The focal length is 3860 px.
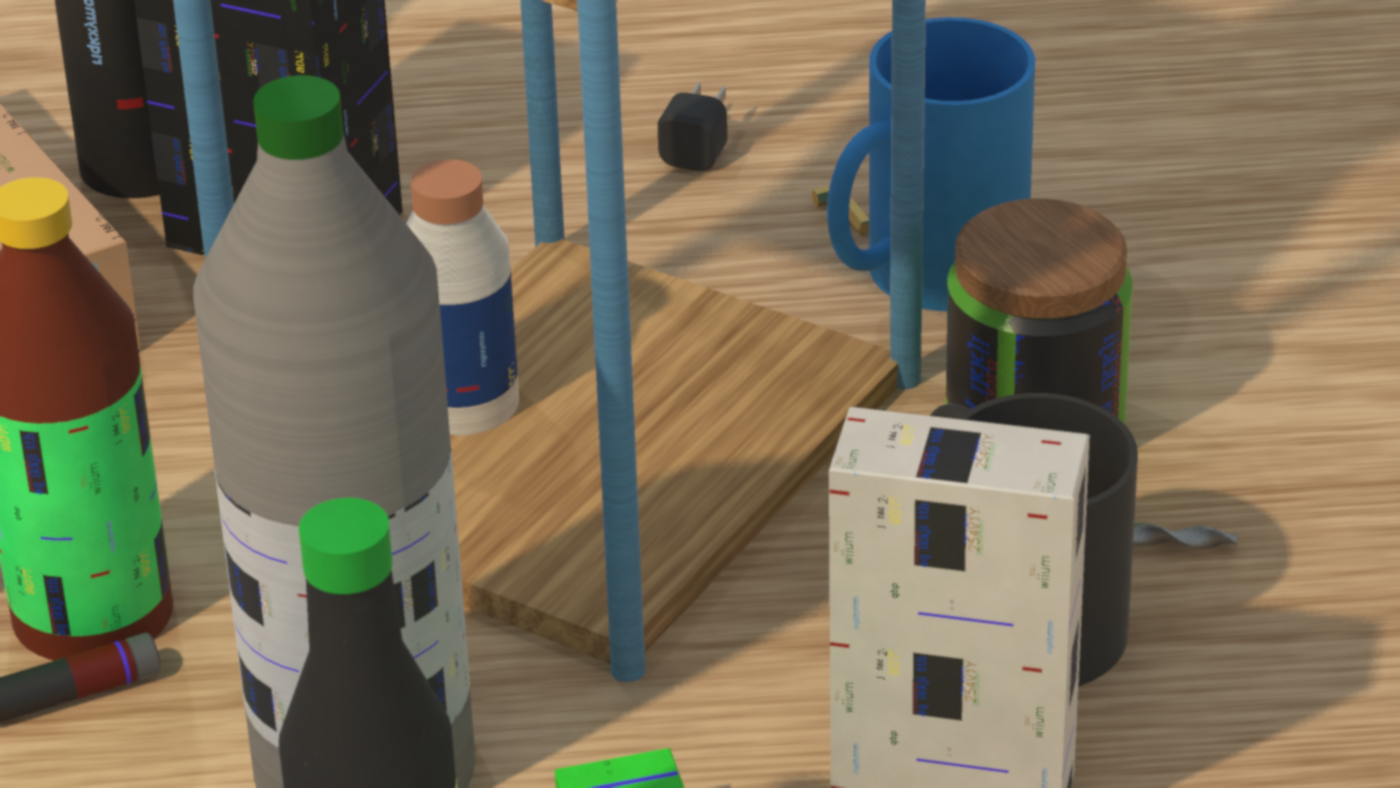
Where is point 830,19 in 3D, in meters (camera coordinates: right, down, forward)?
(0.067, -0.192, 1.976)

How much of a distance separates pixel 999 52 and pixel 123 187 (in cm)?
42.8

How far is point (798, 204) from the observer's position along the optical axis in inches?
72.47

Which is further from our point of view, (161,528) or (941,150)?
(941,150)

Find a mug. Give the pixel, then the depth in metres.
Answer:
[957,146], 1.714 metres

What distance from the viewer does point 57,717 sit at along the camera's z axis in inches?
61.30

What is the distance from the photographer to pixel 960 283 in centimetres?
163.6

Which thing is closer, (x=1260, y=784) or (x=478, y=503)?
(x=1260, y=784)

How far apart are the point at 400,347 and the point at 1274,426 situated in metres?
0.482

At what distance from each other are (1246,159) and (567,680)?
0.490m

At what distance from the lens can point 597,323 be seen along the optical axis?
4.796 feet

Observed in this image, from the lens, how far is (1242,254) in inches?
70.80

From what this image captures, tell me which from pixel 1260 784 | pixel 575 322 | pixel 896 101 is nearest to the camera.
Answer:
pixel 1260 784

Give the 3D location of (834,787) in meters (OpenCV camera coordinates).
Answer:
(0.052, 0.152, 1.495)

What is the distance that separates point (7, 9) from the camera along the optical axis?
78.90 inches

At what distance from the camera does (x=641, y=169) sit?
6.130 ft

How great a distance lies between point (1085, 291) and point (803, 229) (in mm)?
242

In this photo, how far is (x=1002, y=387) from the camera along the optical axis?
5.374 feet
